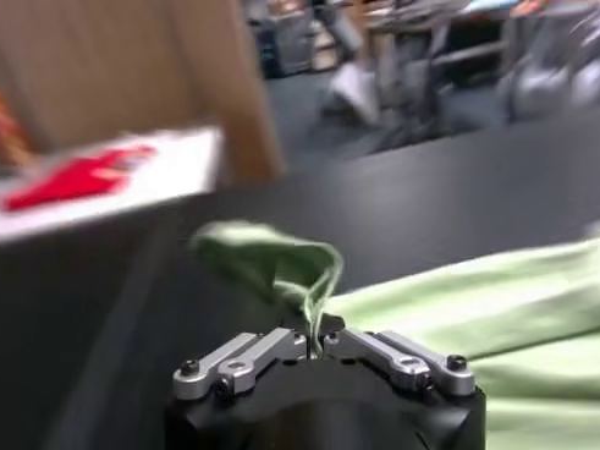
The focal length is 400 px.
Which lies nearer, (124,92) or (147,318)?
(147,318)

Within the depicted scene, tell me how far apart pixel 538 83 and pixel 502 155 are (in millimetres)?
2430

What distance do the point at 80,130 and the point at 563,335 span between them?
139.6cm

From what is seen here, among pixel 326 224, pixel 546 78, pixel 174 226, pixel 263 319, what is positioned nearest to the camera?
pixel 263 319

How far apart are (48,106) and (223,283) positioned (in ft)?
3.767

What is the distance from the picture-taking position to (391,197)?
49.6 cm

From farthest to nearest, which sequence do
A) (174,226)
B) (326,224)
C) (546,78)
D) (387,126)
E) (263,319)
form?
(387,126) > (546,78) > (174,226) > (326,224) > (263,319)

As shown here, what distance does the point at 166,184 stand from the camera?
2.358ft

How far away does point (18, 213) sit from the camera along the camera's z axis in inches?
29.38

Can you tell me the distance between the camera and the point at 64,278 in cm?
49.4

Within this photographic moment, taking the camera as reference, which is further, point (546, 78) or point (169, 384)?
point (546, 78)

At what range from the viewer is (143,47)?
1.233 metres

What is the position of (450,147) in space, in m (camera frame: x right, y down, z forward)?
(0.217, -0.112, 0.581)

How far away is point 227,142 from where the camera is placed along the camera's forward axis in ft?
3.897

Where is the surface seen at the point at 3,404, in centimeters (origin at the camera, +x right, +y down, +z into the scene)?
(-25.2, 15.1, 33.3)

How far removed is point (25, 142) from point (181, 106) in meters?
0.505

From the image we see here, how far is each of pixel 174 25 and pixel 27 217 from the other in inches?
31.29

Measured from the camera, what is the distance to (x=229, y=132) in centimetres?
116.3

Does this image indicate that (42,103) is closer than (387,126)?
Yes

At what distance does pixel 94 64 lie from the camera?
1.212 m

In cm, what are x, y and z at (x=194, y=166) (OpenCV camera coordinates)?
(-20.8, -11.4, 79.1)

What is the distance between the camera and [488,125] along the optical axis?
2.712 meters

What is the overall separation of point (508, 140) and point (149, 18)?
1.107m
